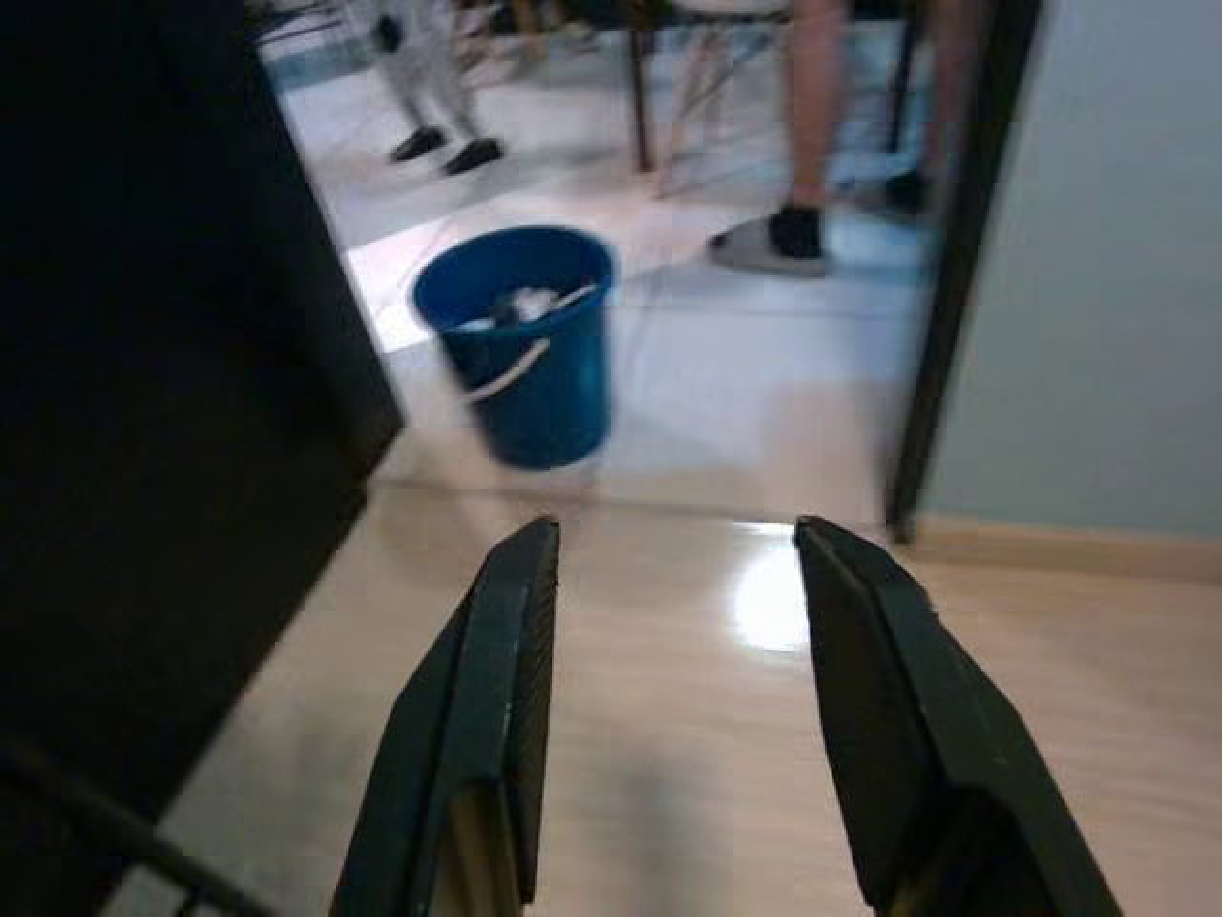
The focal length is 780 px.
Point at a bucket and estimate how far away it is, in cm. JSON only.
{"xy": [520, 342], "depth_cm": 99.0}
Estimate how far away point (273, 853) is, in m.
0.819
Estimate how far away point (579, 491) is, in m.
1.161
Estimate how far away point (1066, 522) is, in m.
0.906
